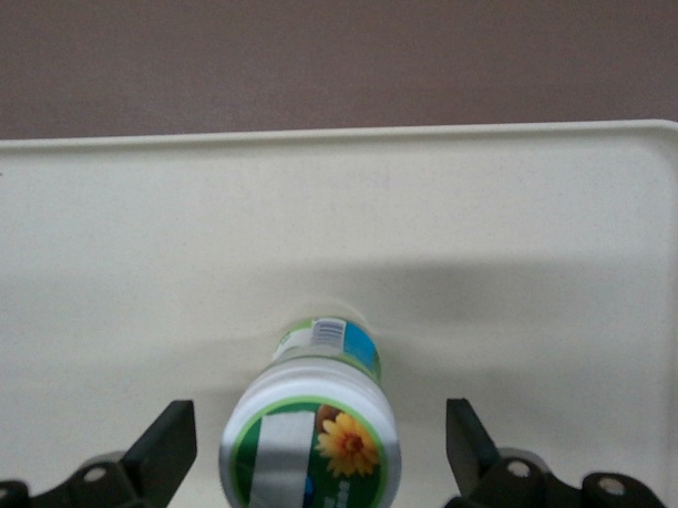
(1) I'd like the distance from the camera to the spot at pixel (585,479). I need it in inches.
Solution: 3.6in
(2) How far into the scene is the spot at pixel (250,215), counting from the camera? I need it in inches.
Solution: 7.9in
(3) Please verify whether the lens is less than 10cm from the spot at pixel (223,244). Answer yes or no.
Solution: No
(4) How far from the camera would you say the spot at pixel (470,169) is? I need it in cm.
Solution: 19.6cm
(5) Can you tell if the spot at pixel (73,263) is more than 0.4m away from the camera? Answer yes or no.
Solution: No
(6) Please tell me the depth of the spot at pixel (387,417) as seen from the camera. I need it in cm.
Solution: 12.7cm
